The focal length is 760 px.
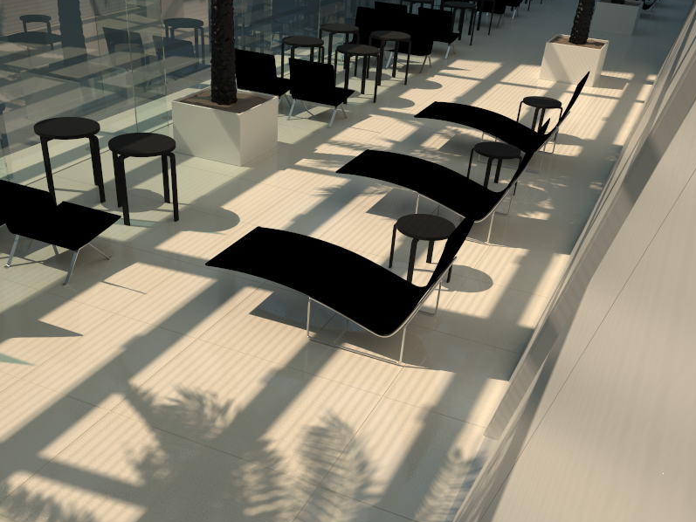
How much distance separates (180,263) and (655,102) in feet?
14.2

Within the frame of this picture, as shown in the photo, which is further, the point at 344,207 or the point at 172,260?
the point at 344,207

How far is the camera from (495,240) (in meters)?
8.42

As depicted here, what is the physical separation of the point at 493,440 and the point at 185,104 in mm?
6426

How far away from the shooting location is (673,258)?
1.04 m

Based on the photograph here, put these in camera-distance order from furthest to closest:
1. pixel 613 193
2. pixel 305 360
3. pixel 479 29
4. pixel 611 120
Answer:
pixel 479 29, pixel 611 120, pixel 305 360, pixel 613 193

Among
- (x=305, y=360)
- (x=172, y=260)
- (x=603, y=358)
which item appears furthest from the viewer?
(x=172, y=260)

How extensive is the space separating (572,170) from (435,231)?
421 cm

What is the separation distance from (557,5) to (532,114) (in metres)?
12.2

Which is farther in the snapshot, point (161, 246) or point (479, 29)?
point (479, 29)

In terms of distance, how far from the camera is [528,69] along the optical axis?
16060 mm

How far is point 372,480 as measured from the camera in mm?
4801

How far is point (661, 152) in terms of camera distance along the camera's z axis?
4206mm

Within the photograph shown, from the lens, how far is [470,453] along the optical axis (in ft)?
16.8

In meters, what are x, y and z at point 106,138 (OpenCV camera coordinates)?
(-3.11, -1.55, 10.08)

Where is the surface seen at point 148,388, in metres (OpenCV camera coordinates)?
(-1.48, 0.94, 5.53)

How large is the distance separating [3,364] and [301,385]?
2279 millimetres

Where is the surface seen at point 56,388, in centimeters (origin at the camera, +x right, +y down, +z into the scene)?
(-214, 93, 545)

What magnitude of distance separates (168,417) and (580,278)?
288 cm

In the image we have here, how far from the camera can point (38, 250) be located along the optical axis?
746cm

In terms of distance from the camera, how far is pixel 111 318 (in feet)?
21.0

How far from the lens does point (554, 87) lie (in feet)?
48.7
